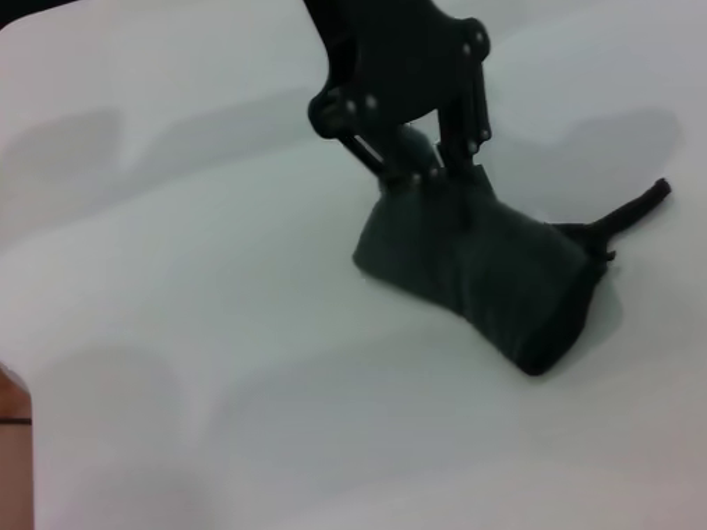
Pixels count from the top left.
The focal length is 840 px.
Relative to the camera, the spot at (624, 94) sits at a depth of 0.478 m.
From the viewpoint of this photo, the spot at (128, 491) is 0.343 m away.
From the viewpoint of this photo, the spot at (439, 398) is 0.351 m away.
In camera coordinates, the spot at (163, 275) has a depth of 0.432 m.
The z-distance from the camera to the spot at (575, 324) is 0.353 m.
